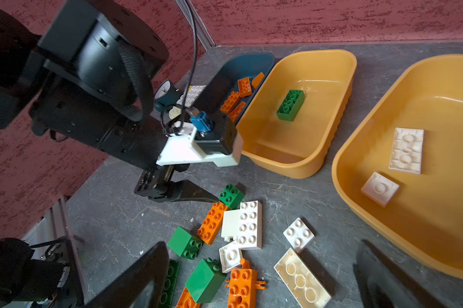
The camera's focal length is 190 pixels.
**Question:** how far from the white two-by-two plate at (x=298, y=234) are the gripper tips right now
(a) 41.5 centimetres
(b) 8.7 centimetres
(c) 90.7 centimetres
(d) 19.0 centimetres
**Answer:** (d)

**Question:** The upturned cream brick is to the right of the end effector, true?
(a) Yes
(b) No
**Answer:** (a)

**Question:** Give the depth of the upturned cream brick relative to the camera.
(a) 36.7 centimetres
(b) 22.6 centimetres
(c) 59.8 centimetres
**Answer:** (b)

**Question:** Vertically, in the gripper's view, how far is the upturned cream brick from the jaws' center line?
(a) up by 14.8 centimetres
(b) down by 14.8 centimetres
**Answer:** (b)

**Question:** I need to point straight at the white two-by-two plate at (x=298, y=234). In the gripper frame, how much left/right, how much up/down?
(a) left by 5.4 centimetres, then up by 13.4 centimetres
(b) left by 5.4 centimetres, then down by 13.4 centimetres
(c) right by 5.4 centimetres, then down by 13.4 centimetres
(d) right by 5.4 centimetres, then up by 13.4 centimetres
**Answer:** (c)

